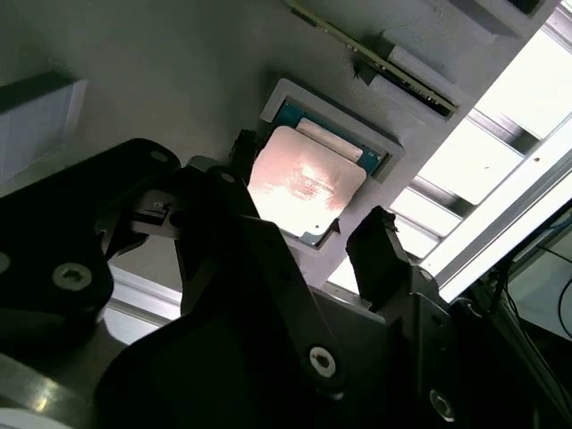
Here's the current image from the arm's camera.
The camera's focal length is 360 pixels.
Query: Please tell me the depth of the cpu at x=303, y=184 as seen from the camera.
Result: 0.15 meters.
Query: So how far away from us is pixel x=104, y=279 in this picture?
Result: 0.06 meters.
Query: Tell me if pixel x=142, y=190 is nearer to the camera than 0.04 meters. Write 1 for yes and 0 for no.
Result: 0
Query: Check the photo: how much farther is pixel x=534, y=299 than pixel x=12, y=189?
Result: 1.00 meters.
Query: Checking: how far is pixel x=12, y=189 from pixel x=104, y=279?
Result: 0.15 meters.
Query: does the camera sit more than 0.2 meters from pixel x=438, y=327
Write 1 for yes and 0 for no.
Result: 0
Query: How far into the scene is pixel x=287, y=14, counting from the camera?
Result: 0.13 meters.
